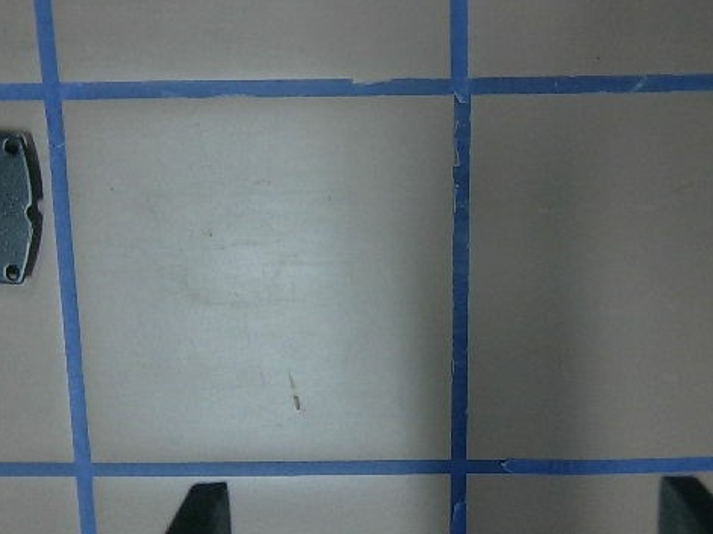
So how far away from us is point (242, 188) in this picture (cm)?
=> 42.4 cm.
how far away is point (64, 285) from the camera in this shot
(in cm)
=> 44.2 cm.
What's the camera's distance to point (541, 518) (cm)?
=> 46.2 cm.
Determine whether point (249, 180) is located at a distance greater than 90 cm from the camera.
=> No.
At what distance from the camera does point (457, 73) appear (cm)?
=> 40.3 cm.
the depth at point (88, 350) (cm)?
=> 45.1 cm.
Say whether point (470, 333) is located less than 90 cm from the camera that shot this.
=> Yes.
